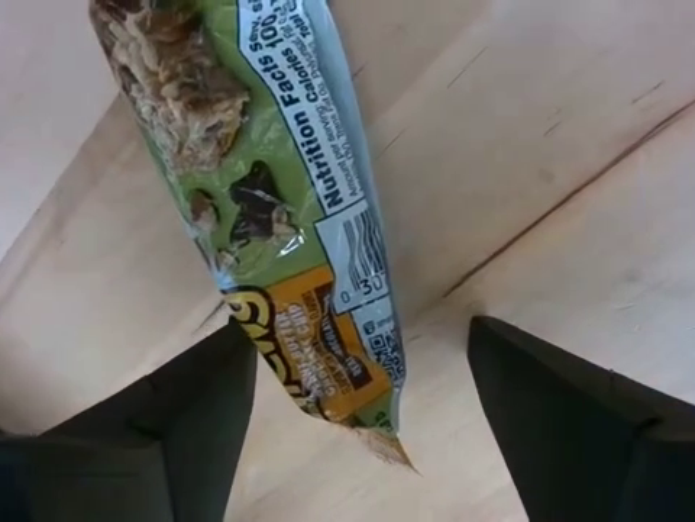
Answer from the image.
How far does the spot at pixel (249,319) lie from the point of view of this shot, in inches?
3.4 inches
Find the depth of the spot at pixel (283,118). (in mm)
75 millimeters
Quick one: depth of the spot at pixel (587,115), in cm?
8.9 centimeters
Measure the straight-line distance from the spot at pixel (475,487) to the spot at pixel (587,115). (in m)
0.091 meters
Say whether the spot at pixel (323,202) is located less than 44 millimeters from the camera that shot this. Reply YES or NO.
NO
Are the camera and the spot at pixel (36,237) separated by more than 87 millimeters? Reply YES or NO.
YES
